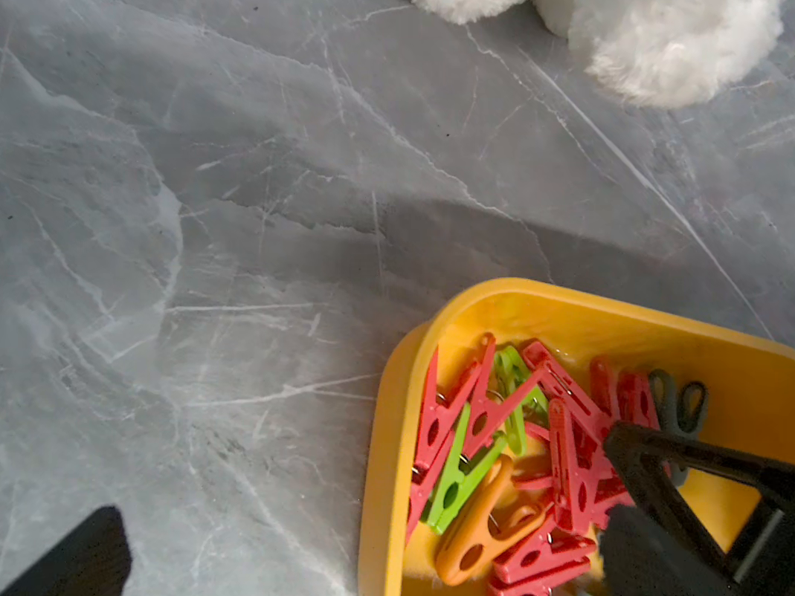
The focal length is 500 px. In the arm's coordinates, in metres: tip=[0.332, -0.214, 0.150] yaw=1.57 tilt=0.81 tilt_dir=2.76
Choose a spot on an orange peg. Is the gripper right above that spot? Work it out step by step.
Orange peg: pixel (478, 526)
Going straight down, the gripper lands at: (263, 454)
Error right in the picture: about 0.097 m
Error up in the picture: about -0.032 m
Picture right, in the arm's axes = (cos(yaw), sin(yaw)) = (cos(1.57), sin(1.57)) = (0.001, 1.000)
Picture up, in the arm's axes = (-sin(yaw), cos(yaw)) = (-1.000, 0.001)
Move = error right * picture right + error up * picture up = 0.097 * (0.001, 1.000) + (-0.032) * (-1.000, 0.001) = (0.032, 0.097) m
Target = tip + move = (0.332, -0.214) + (0.032, 0.097) = (0.364, -0.117) m
Distance to move = sqrt(0.032^2 + 0.097^2) = 0.102 m
Lined up (within 0.02 m)? 0.102 >= 0.02, so no
